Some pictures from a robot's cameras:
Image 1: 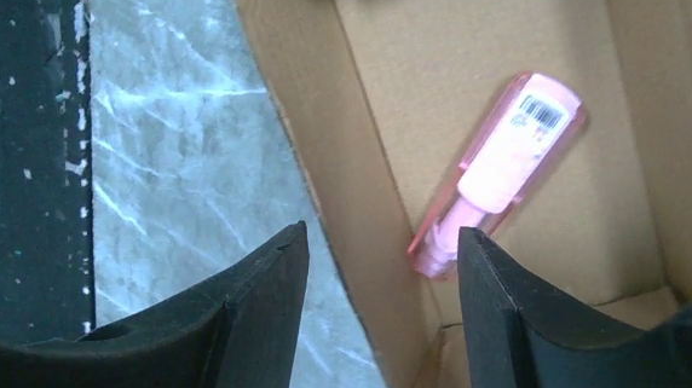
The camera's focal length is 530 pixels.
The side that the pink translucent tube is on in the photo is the right.
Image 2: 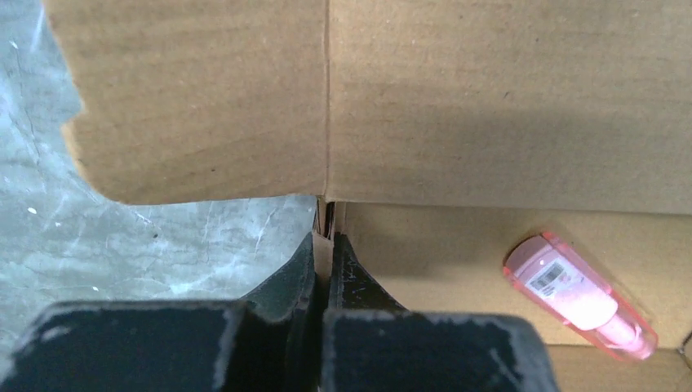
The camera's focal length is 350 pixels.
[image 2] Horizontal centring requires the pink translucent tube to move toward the left.
